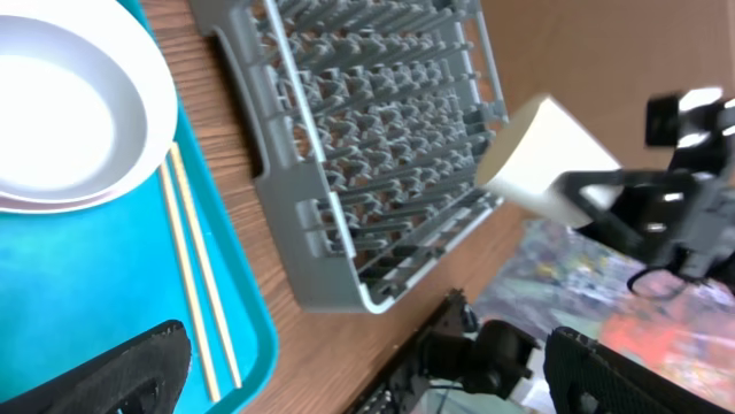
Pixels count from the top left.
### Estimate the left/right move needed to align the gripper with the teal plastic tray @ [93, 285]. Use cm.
Probably 21.3 centimetres left.

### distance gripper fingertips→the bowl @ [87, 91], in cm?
Around 31.8 centimetres, I'd say.

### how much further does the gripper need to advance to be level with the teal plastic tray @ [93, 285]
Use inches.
Still 6.3 inches.

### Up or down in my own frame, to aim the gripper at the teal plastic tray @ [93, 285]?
You'd move down.

